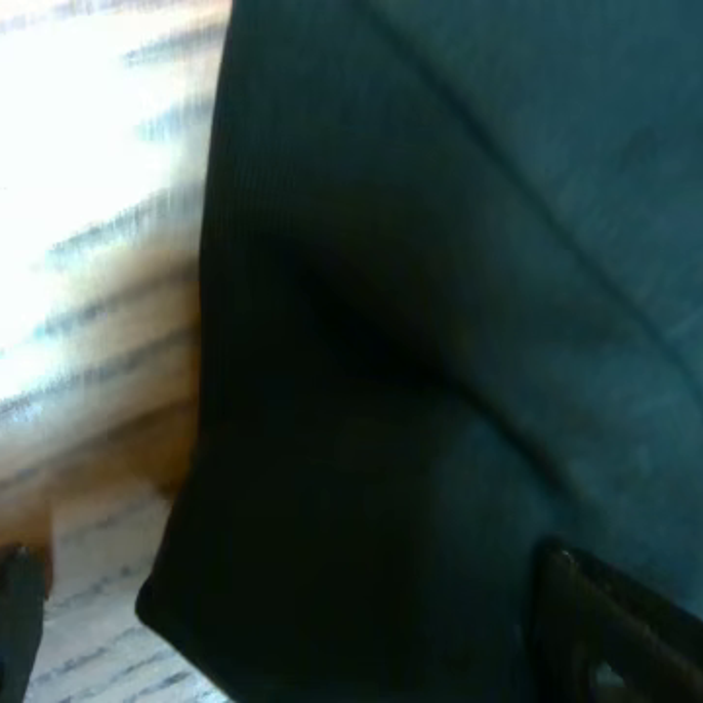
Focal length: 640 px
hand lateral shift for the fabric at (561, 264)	Right by 44 mm
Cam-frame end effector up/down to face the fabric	Up
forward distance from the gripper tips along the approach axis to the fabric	27 mm
